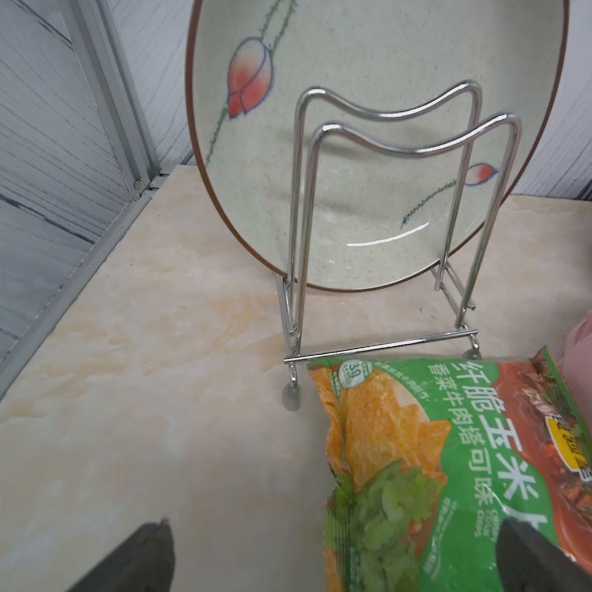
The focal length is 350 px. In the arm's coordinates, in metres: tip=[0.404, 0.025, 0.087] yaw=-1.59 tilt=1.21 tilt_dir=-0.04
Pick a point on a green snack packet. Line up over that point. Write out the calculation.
Green snack packet: pixel (460, 441)
Spot straight below the gripper: (316, 585)
Gap right in the image ≈ 0.058 m
Gap up in the image ≈ 0.041 m
Image right, in the arm's axes = (cos(yaw), sin(yaw)) = (cos(-1.59), sin(-1.59)) = (-0.019, -1.000)
Image up, in the arm's axes = (-sin(yaw), cos(yaw)) = (1.000, -0.019)
Move = gap right × image right + gap up × image up = 0.058 × (-0.019, -1.000) + 0.041 × (1.000, -0.019) = (0.040, -0.059) m
New position = tip + move = (0.404, 0.025) + (0.040, -0.059) = (0.444, -0.034) m
Length of the move = √(0.040² + (-0.059)²) = 0.071 m
Lined up to begin with (within 0.02 m)? 0.071 ≥ 0.02, so no
